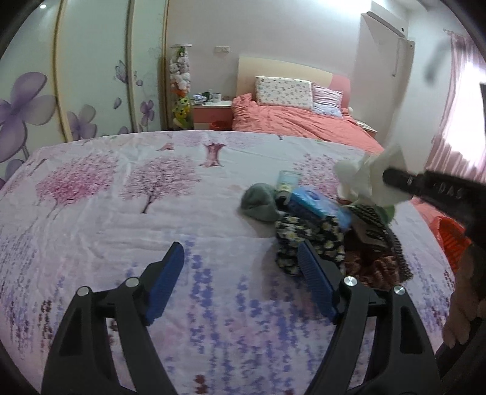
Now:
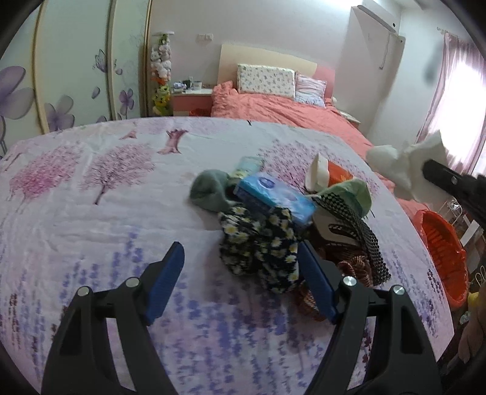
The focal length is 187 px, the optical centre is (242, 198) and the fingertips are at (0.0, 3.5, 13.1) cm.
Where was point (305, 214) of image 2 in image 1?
[346, 222]
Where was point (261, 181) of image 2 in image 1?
[307, 193]
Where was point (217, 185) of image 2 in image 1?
[269, 198]
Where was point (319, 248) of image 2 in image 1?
[355, 250]
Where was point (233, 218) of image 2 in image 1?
[291, 226]
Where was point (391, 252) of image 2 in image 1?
[412, 255]
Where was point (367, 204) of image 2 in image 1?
[392, 212]
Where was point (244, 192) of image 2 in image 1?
[295, 203]
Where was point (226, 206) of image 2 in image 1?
[277, 216]
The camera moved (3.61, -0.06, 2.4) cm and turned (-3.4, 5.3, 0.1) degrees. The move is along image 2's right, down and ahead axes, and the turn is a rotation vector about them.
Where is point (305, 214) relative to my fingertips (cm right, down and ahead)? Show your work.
In image 1: (346, 222)
Lens distortion: too large to triangulate
Depth by eye: about 16.2 cm
Right of the camera: about 5.8 cm
Down from the camera: about 1.5 cm
From the fingertips = (right, down, depth) - fingertips = (5.8, 1.5, 16.2) - (0.0, 3.5, 13.1) = (5.8, -2.0, 3.1) cm
Would the fingertips close on that exact spot? no
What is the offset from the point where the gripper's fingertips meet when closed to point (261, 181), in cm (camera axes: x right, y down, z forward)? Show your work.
In image 1: (307, 193)
Lens distortion: too large to triangulate
Depth by eye: about 18.7 cm
Right of the camera = (x - centre x) * depth / focal length = (261 - 242) * 18.7 / 187 = 1.9 cm
Down from the camera = (y - centre y) * depth / focal length = (181 - 198) * 18.7 / 187 = -1.7 cm
From the fingertips = (right, down, depth) - fingertips = (1.9, -1.7, 18.7) - (0.0, 3.5, 13.1) = (1.9, -5.2, 5.6) cm
Would the fingertips close on that exact spot? no
